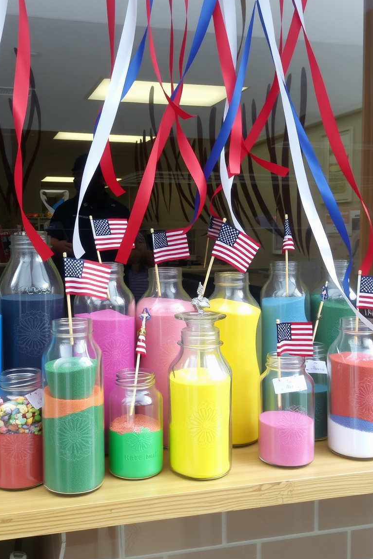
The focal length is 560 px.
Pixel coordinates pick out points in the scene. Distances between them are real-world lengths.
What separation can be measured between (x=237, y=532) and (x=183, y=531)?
132 millimetres

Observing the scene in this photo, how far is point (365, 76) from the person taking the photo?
130 cm

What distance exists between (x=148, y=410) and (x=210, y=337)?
0.15 m

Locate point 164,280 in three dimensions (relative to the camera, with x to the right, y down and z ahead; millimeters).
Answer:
(-40, 2, 1012)

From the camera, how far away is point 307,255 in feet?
4.39

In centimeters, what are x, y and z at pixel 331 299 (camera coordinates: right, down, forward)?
(29, 4, 111)

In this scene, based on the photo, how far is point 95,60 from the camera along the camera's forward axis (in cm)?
119

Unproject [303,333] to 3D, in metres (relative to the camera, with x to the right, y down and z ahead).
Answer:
(0.19, 0.09, 0.90)

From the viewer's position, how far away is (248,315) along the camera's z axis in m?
0.98

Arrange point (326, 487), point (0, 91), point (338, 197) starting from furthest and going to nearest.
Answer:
point (338, 197)
point (0, 91)
point (326, 487)

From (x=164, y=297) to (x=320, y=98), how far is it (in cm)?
44

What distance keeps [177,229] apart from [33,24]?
524 millimetres

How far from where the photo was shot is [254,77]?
1.30 metres

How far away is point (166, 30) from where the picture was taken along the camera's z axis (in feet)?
4.06

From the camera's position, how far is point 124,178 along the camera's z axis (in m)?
1.18

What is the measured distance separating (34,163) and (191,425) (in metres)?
0.64

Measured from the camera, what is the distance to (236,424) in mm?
988

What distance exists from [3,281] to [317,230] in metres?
0.53

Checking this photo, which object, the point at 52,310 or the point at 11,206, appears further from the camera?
the point at 11,206

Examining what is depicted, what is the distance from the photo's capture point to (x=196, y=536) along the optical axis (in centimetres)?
128

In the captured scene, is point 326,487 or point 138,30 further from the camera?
point 138,30

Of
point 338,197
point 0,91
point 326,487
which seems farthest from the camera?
point 338,197

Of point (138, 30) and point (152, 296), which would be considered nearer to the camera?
point (152, 296)
